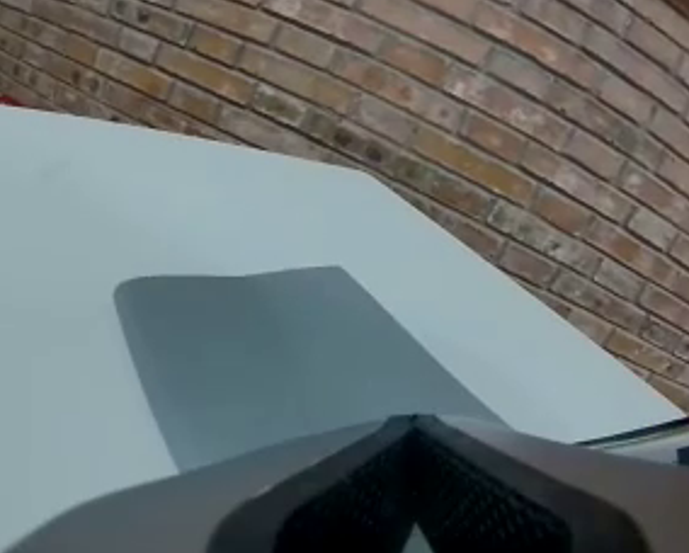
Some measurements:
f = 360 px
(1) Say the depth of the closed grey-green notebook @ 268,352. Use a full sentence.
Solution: Measured from the camera, the closed grey-green notebook @ 268,352 is 0.192 m away.
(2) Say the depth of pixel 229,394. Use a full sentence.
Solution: Measured from the camera, pixel 229,394 is 0.160 m away.
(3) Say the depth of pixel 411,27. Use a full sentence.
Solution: Measured from the camera, pixel 411,27 is 0.514 m away.
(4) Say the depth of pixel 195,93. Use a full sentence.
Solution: Measured from the camera, pixel 195,93 is 0.648 m away.
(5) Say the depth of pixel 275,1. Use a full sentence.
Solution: Measured from the camera, pixel 275,1 is 0.546 m away.
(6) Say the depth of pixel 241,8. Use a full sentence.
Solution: Measured from the camera, pixel 241,8 is 0.564 m away.
